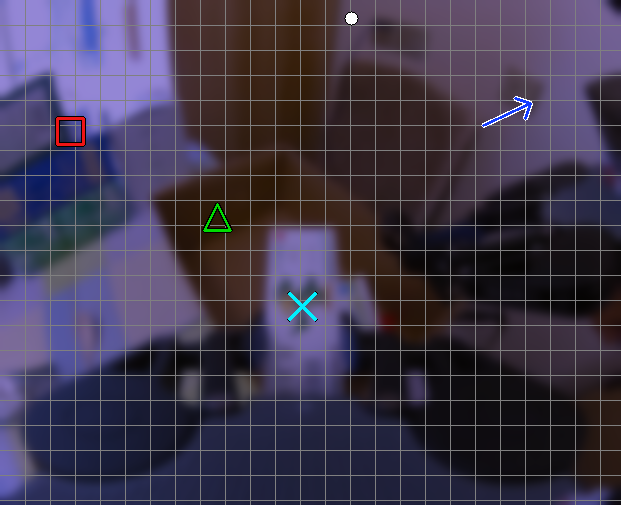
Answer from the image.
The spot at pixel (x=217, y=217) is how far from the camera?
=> 43.1 centimetres
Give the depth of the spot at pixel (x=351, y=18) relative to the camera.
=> 62.5 centimetres
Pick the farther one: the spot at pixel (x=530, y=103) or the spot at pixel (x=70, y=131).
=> the spot at pixel (x=530, y=103)
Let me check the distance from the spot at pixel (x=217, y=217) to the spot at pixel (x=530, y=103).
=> 66.2 centimetres
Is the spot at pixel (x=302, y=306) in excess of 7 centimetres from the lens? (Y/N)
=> Y
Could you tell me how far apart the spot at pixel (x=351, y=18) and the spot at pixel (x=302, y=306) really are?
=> 84.6 centimetres
